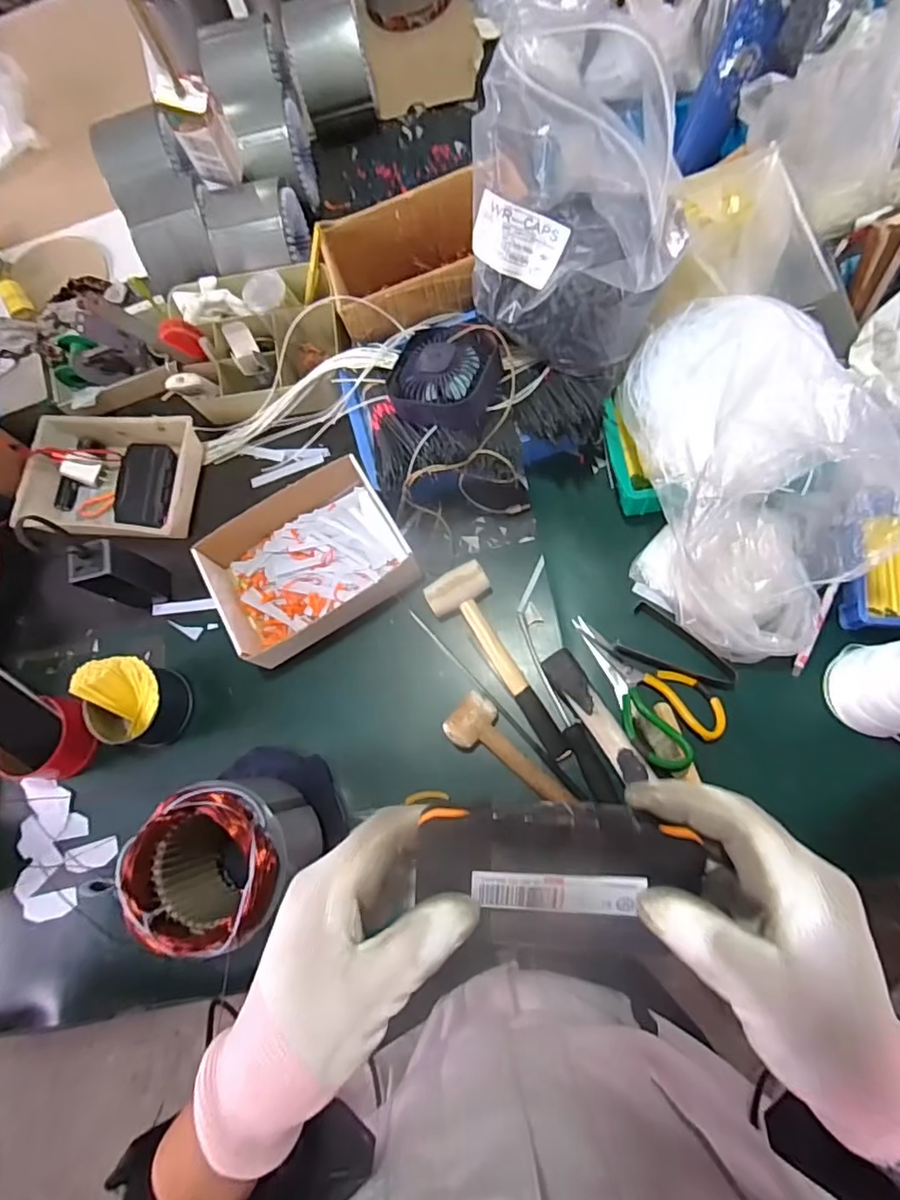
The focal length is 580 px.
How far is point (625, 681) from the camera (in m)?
0.664
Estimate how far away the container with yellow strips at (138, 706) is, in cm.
73.0
